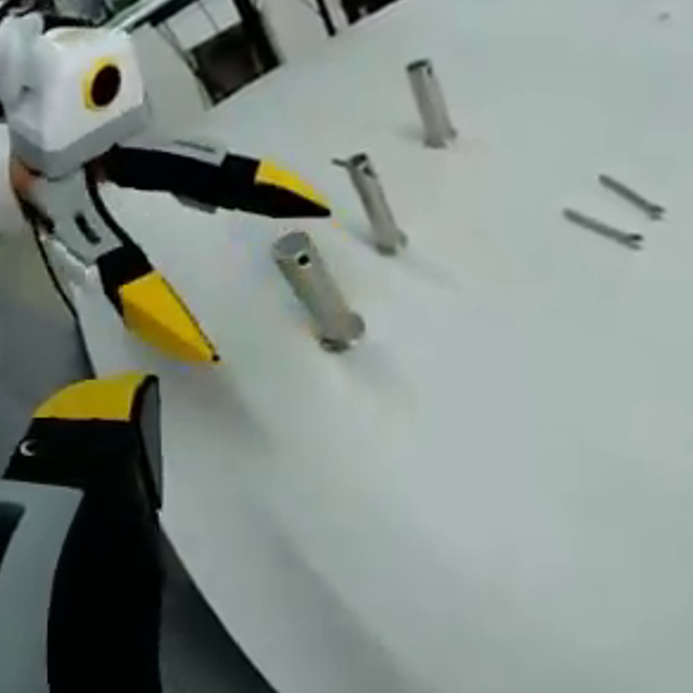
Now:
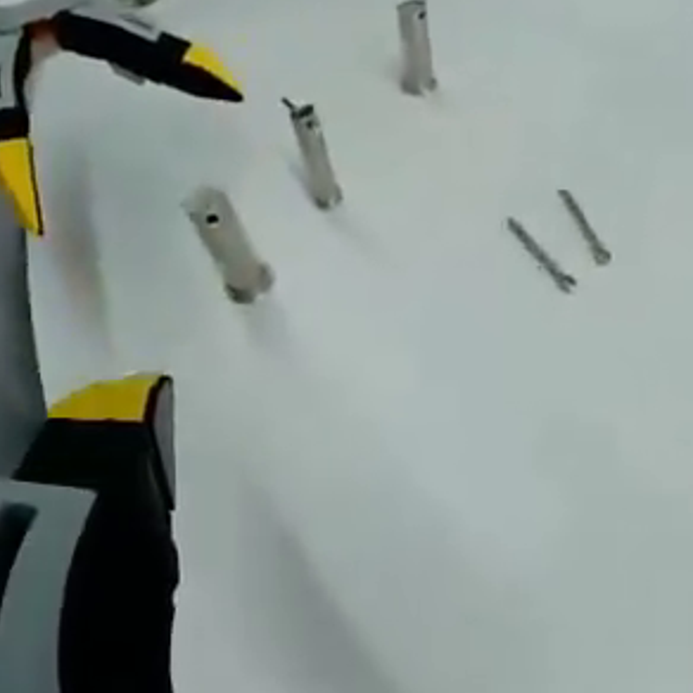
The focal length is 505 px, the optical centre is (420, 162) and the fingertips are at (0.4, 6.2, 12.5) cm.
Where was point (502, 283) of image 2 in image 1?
[574, 262]
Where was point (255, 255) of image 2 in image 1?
[344, 302]
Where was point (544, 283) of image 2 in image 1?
[614, 248]
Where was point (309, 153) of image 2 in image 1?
[369, 201]
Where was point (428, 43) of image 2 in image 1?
[441, 97]
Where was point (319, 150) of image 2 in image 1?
[377, 196]
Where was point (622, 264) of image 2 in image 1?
[675, 215]
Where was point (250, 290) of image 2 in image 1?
[344, 339]
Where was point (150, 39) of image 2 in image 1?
[215, 163]
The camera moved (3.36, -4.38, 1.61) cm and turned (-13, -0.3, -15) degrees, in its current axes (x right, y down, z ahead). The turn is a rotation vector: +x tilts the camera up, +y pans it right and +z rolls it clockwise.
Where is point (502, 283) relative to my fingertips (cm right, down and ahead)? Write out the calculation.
In image 1: (574, 262)
Lens distortion: small
Without the rotation = (574, 262) rotated by (13, 0.3, 15) degrees = (557, 183)
Parallax in y = 183 − 283 = -100 px
Pixels from centre = 183 − 162 = 21 px
Depth = (focal length × move down − pixels from centre × move ahead) ÷ parallax = (505 × (-4.38) − 21 × 1.61) ÷ (-100) = (-2211.9 − 33.81) ÷ (-100) = -2245.71 ÷ (-100) = 22.5 cm
Right of the camera ≈ 3.8 cm
Down from the camera ≈ 5.5 cm
From the fingertips = (right, down, depth) − fingertips = (3.8, 5.5, 22.5) − (0.4, 6.2, 12.5) = (3.4, -0.7, 10.0) cm
Would closing now pinch that exact spot? no
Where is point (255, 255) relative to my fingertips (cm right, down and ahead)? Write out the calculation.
In image 1: (344, 302)
Lens distortion: small
Without the rotation = (344, 302) rotated by (13, 0.3, 15) degrees = (331, 162)
Parallax in y = 162 − 255 = -93 px
Pixels from centre = 162 − 162 = 0 px
Depth = (focal length × move down − pixels from centre × move ahead) ÷ parallax = (505 × (-4.38) − 0 × 1.61) ÷ (-93) = (-2211.9 − 0) ÷ (-93) = -2211.9 ÷ (-93) = 23.8 cm
Right of the camera ≈ -8.2 cm
Down from the camera ≈ 4.6 cm
From the fingertips = (right, down, depth) − fingertips = (-8.2, 4.6, 23.8) − (0.4, 6.2, 12.5) = (-8.6, -1.6, 11.3) cm
Would closing now pinch that exact spot? no
